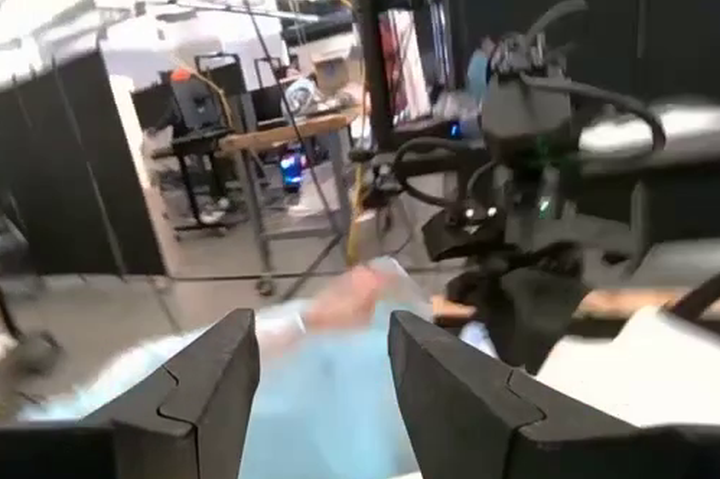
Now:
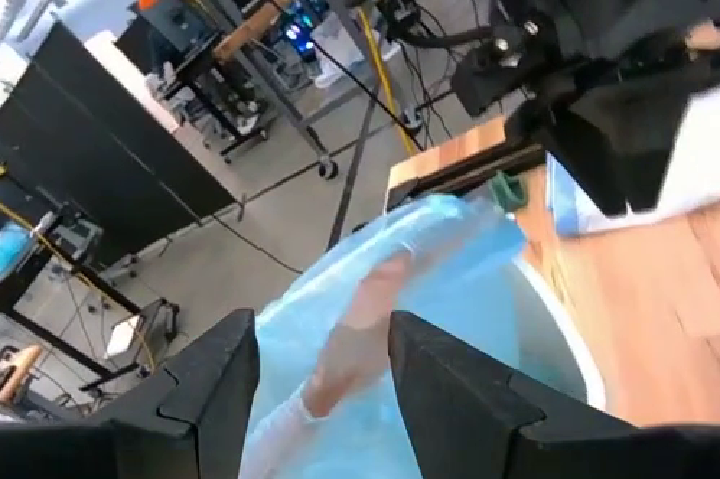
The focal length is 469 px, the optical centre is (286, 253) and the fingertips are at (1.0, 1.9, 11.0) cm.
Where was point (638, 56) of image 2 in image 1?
[554, 259]
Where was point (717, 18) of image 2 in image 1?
[606, 251]
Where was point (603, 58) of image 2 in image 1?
[530, 253]
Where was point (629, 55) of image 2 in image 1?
[549, 255]
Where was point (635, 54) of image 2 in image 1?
[553, 256]
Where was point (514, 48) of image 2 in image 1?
[475, 220]
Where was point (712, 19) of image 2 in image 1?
[603, 251]
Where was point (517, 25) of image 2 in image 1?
[483, 206]
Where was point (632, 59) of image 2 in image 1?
[550, 260]
